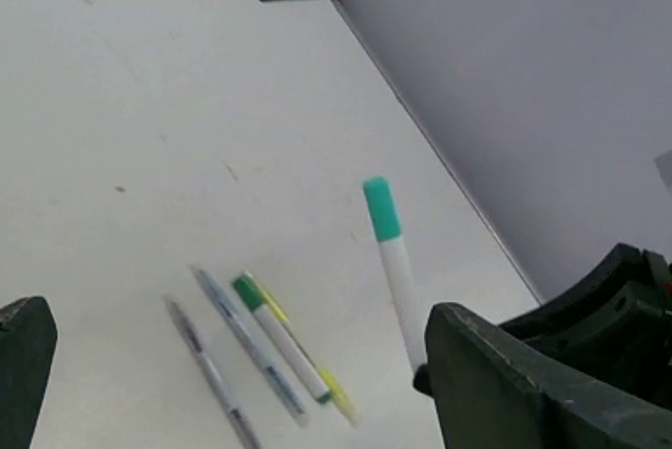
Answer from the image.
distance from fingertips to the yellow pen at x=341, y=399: 42.6 centimeters
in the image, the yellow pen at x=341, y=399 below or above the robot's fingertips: below
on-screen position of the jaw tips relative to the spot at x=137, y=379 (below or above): above
